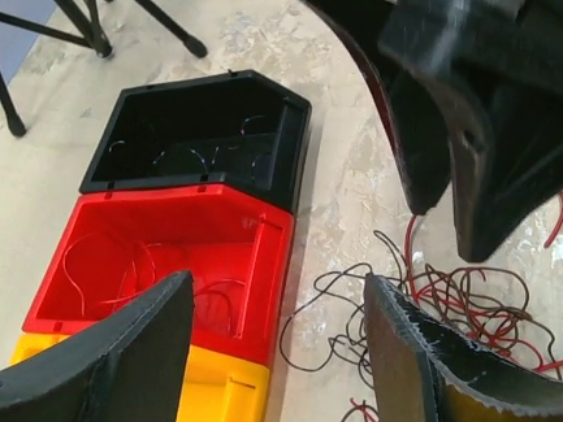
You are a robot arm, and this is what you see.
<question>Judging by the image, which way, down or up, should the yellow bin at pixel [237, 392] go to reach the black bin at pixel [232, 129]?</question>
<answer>up</answer>
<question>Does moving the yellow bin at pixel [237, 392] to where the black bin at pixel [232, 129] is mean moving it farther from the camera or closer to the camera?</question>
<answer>farther</answer>
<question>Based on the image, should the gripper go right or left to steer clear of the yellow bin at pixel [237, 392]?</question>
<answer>right</answer>
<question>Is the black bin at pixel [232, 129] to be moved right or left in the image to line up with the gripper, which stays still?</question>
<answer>right</answer>
